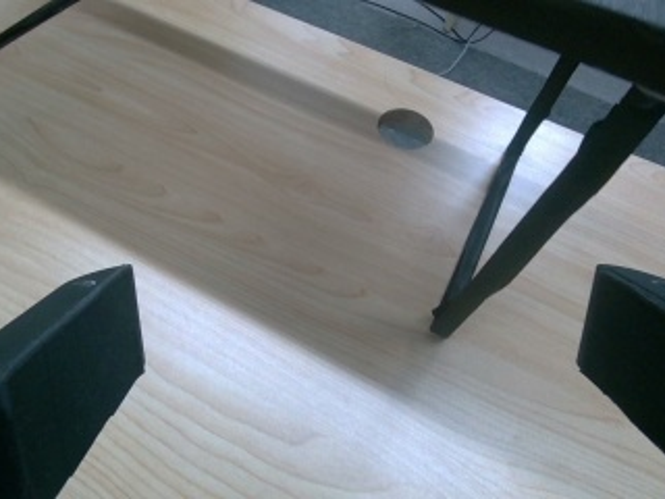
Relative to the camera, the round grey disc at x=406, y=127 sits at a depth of 38.5 centimetres.
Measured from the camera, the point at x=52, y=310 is 7.0 centimetres away.
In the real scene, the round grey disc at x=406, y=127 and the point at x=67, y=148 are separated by 27.0 centimetres, point to point.
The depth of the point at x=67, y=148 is 33.7 centimetres.
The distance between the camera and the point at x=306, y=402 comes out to 26.4 centimetres.
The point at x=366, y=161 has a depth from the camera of 36.2 centimetres.
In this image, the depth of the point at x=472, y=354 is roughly 29.0 centimetres.
